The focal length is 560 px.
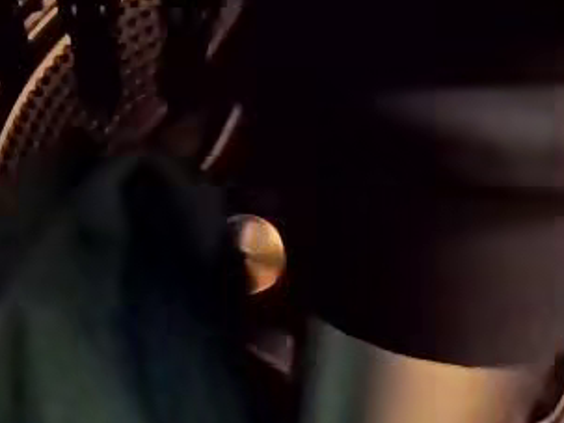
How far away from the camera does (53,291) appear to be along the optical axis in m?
0.191

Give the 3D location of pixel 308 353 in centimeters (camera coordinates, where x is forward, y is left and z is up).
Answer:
(11.8, -0.5, -2.8)

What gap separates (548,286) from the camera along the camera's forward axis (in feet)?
0.319

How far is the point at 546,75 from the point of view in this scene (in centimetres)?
7.5

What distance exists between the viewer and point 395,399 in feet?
0.360

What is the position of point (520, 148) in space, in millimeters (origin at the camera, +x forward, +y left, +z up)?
(79, -31, 9)

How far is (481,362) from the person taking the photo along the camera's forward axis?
4.09 inches

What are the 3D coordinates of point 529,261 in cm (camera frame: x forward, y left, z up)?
(9.3, -3.8, -0.7)

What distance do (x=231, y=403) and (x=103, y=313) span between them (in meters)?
0.055

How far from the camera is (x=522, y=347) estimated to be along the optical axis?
0.341 ft

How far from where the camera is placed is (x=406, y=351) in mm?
104

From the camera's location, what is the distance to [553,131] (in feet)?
0.257

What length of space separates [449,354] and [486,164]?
1.51 inches

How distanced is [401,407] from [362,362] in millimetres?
11

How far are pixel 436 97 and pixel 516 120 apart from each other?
0.034 feet

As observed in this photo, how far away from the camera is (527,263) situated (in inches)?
3.69
